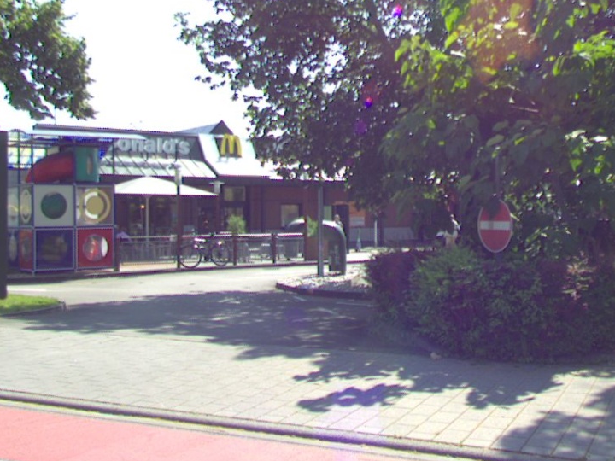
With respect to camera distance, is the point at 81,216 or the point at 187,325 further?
the point at 81,216

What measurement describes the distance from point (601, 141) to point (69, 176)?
1755cm

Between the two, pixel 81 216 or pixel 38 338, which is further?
pixel 81 216

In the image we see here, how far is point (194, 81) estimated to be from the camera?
17.4 m

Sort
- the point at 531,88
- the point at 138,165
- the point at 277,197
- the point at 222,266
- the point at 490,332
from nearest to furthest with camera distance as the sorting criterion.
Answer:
the point at 490,332 < the point at 531,88 < the point at 222,266 < the point at 138,165 < the point at 277,197

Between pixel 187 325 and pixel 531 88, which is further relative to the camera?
pixel 187 325

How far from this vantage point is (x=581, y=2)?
937cm

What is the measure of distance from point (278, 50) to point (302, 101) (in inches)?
95.9

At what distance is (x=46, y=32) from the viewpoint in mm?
17268

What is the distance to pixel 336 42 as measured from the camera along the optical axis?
696 inches

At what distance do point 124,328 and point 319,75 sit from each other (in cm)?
705

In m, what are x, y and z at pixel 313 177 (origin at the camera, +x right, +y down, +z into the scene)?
(0.12, -1.09, 17.87)

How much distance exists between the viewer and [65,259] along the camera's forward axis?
24631 mm

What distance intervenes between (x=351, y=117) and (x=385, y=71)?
2.37 meters

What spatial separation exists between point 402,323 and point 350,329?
2140mm

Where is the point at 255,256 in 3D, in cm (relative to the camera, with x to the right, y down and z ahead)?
(-191, 94, 3201)

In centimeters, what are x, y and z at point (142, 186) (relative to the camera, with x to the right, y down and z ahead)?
(-620, -163, 3209)

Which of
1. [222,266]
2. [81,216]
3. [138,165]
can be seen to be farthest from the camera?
[138,165]

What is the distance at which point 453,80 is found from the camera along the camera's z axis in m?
9.90

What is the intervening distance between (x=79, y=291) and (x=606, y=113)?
13041 mm

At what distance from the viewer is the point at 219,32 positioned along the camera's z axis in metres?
17.5

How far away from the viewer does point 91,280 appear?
2426 centimetres

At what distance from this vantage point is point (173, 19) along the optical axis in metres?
17.4
